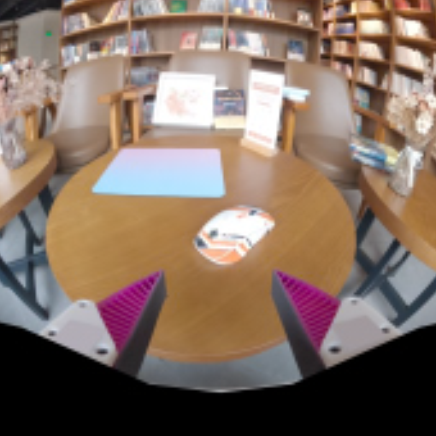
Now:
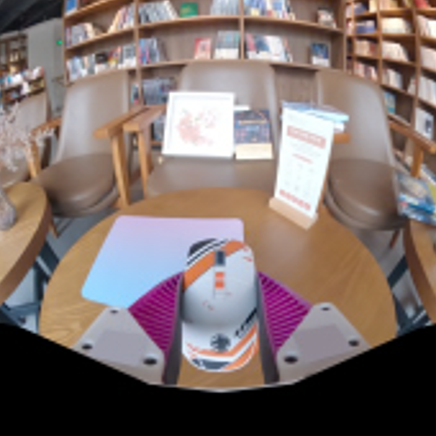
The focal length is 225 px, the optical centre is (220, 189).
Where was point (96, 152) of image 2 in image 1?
[90, 125]
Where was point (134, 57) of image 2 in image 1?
[126, 47]
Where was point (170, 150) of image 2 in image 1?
[159, 119]
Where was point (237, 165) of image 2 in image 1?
[215, 132]
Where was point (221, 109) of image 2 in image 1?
[204, 88]
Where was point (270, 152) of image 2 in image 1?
[244, 123]
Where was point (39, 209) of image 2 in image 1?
[48, 151]
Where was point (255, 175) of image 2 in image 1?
[229, 135]
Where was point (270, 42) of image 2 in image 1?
[250, 38]
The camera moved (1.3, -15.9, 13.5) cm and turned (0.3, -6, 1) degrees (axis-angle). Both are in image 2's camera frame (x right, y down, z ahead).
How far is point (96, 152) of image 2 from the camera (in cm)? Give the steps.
Match in image 1: (90, 125)
Lens distortion: too large to triangulate
Estimated depth ~ 101.4 cm
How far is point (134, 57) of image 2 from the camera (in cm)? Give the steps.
Match in image 1: (126, 47)
Lens distortion: too large to triangulate
Estimated depth ~ 161.5 cm
